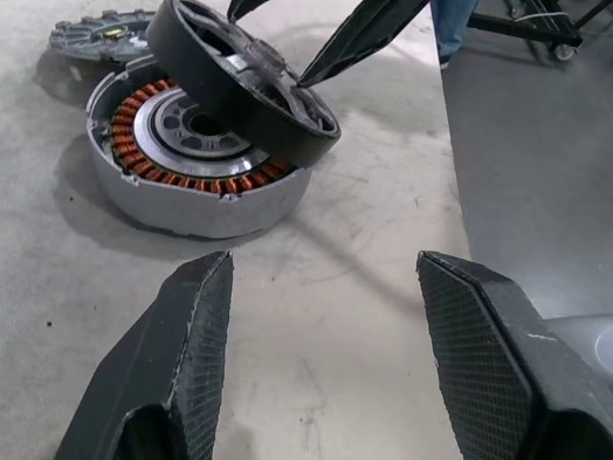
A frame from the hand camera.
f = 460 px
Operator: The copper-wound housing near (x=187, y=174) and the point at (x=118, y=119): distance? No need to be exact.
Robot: Approx. 4 cm
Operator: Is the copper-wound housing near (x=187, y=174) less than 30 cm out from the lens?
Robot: Yes
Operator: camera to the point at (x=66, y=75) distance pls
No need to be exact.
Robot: Approx. 23 cm
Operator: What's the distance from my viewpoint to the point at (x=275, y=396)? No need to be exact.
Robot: Approx. 14 cm
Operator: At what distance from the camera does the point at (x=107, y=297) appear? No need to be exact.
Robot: Approx. 15 cm
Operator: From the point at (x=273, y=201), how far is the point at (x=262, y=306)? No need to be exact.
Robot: Approx. 4 cm
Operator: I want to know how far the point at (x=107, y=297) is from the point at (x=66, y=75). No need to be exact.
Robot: Approx. 14 cm
